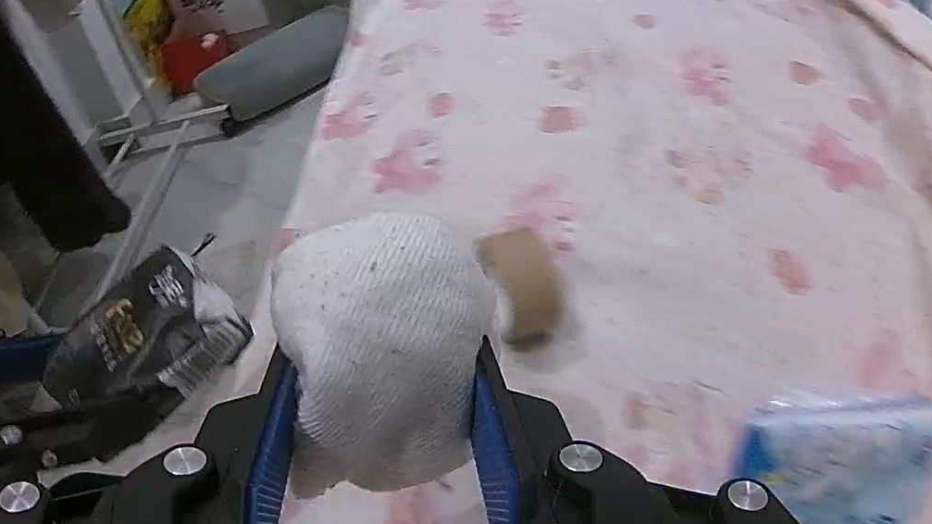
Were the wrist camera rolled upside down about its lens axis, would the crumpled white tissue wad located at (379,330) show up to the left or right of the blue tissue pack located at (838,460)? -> right
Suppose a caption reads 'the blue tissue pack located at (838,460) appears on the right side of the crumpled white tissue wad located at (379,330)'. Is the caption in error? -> no
